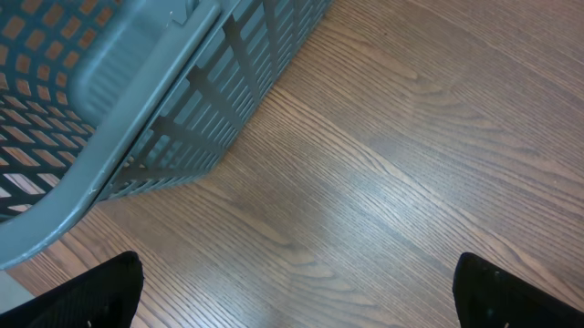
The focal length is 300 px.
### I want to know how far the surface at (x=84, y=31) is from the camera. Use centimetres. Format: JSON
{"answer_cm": 38.0}

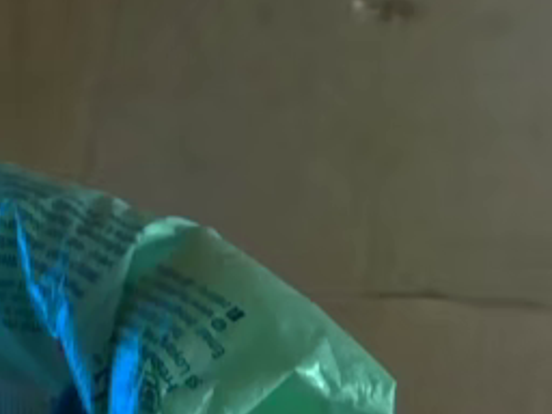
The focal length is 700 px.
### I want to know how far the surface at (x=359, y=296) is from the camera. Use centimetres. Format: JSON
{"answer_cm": 25.6}

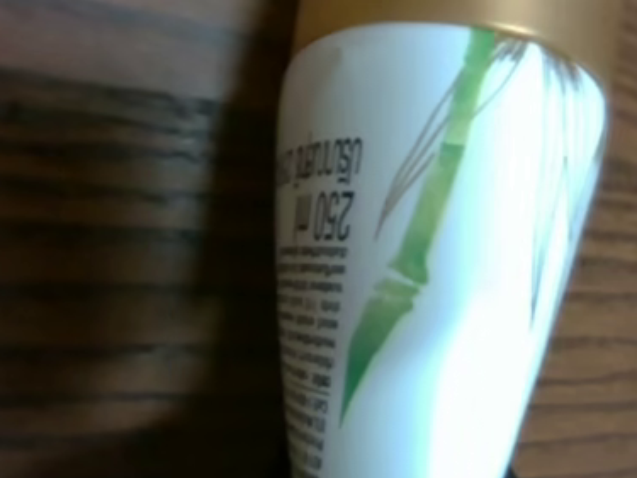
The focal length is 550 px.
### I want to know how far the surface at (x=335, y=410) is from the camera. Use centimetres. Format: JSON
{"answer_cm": 6.1}

